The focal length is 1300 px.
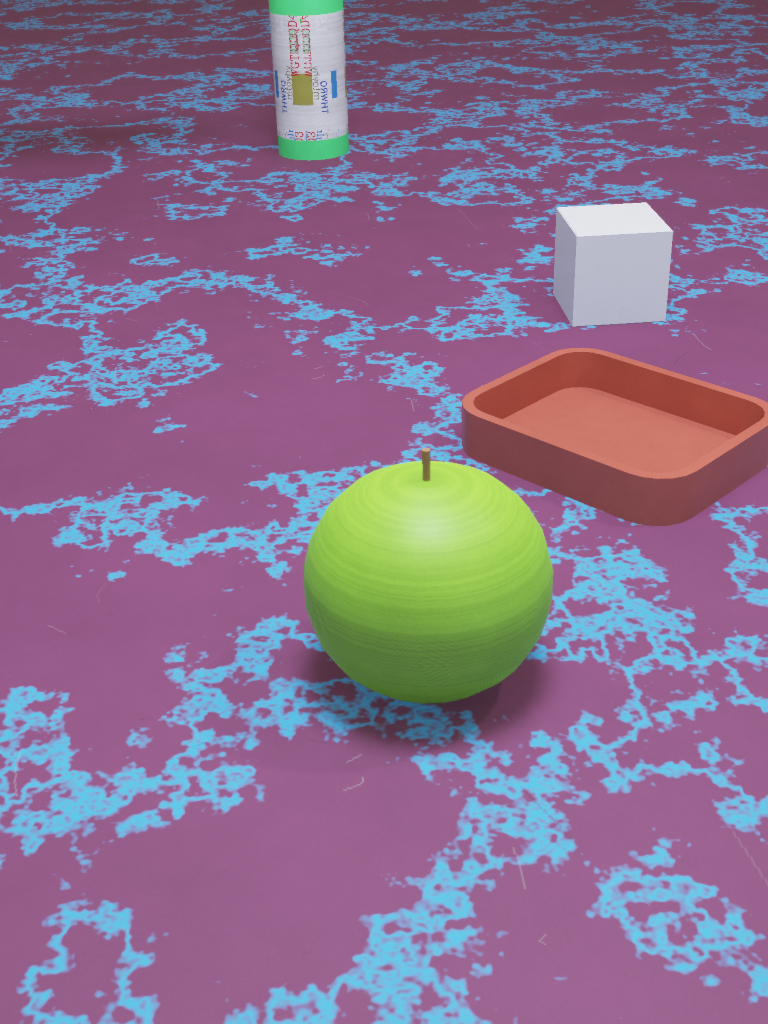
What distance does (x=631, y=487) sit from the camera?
50.6 centimetres

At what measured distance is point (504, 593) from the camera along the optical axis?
0.38m

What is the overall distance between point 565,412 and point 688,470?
10.1cm

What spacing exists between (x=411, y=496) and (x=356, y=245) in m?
0.46

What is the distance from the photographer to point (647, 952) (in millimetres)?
328

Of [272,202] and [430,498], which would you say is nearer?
[430,498]

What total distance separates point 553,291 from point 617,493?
25.1 centimetres

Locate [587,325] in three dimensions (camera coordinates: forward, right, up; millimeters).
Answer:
(692, 108, 99)

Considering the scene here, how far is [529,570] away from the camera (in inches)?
15.27

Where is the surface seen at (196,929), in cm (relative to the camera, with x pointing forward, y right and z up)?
(33.8, -4.9, -10.9)

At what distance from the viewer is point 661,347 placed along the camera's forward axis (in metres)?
0.67

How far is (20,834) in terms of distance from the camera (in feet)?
1.22

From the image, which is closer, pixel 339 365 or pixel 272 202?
pixel 339 365

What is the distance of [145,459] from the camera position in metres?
0.57

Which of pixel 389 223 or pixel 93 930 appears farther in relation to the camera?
pixel 389 223

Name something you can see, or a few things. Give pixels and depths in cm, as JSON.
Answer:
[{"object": "block", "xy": [612, 264], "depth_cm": 67.7}]

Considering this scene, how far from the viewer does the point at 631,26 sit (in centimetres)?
147.3

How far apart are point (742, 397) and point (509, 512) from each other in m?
0.21
